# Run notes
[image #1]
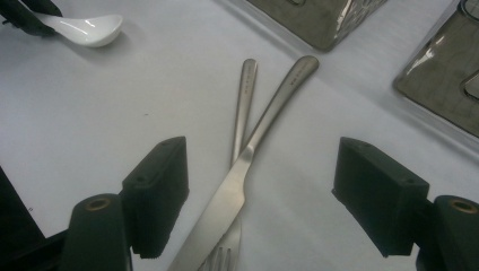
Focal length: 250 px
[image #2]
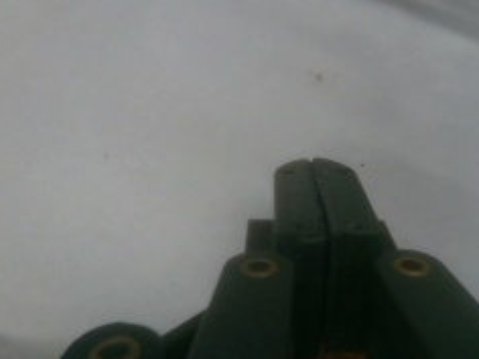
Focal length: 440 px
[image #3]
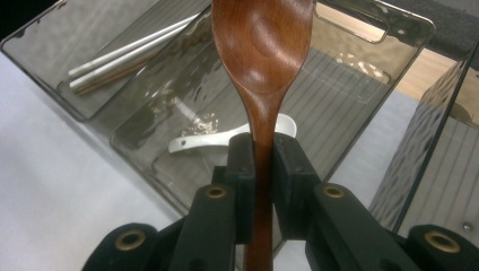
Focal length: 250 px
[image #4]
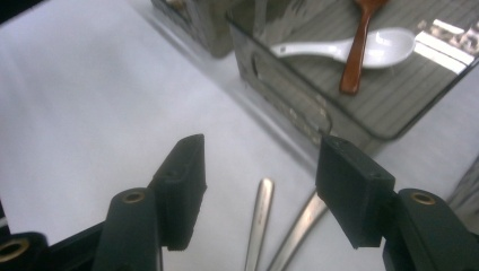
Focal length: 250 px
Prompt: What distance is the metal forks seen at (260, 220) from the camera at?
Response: 19.6 cm.

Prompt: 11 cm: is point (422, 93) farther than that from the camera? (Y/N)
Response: Y.

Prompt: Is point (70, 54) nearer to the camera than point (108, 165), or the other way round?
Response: Point (108, 165).

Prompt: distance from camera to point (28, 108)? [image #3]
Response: 31.0 cm.

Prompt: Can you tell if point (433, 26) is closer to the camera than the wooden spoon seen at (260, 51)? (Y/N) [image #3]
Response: N.

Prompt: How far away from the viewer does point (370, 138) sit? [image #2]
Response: 13.4 cm.

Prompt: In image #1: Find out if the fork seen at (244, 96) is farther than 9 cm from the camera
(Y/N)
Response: Y.

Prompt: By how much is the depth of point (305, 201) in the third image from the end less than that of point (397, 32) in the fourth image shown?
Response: 13.6 cm.

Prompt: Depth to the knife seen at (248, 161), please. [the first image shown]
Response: 18.0 cm.

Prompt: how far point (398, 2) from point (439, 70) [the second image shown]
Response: 2.8 cm.

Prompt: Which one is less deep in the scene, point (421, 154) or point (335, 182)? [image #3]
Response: Point (421, 154).

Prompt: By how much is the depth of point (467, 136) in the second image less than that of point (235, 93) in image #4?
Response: 12.1 cm.

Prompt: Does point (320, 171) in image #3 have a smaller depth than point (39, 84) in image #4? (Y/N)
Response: Y.

